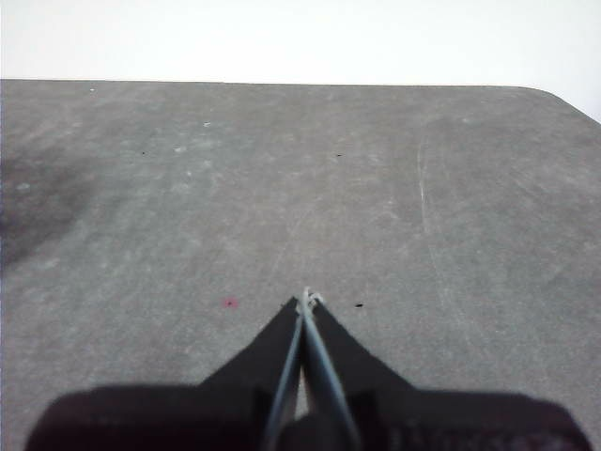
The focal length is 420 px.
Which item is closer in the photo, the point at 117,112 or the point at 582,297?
the point at 582,297

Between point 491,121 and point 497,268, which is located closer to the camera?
point 497,268

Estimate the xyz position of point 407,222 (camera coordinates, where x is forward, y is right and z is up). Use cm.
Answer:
(38.4, 9.0, 0.2)

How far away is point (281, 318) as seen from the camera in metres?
0.110

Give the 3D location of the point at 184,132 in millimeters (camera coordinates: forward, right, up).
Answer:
(544, -158, 117)

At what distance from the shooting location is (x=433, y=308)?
29.7cm

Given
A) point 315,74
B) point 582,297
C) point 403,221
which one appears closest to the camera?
point 582,297

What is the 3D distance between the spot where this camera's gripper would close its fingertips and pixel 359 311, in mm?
167

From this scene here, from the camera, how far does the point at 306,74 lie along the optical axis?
712mm

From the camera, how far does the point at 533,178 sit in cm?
45.8

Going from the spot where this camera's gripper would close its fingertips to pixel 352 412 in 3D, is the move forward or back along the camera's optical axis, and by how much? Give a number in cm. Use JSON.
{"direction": "back", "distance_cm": 6.4}

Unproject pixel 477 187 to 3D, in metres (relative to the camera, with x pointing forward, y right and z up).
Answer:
(0.440, 0.176, 0.038)

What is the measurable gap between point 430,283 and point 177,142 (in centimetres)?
35.2

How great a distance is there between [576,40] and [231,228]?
2.159 feet

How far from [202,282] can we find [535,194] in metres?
0.338

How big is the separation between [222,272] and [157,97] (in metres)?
0.437

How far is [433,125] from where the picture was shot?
583 millimetres

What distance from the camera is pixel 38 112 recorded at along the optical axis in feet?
1.930

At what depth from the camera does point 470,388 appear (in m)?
0.245

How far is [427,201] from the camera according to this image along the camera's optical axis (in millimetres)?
415

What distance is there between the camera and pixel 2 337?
0.267 metres

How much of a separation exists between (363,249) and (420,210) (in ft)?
0.281

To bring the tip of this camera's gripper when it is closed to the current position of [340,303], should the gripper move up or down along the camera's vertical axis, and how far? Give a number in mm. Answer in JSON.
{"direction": "down", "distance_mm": 30}

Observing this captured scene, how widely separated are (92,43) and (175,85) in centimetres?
14.1

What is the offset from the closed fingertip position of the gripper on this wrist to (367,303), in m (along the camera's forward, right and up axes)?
(0.166, 0.042, -0.030)

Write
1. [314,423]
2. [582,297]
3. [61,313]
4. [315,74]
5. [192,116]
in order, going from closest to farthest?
1. [314,423]
2. [61,313]
3. [582,297]
4. [192,116]
5. [315,74]
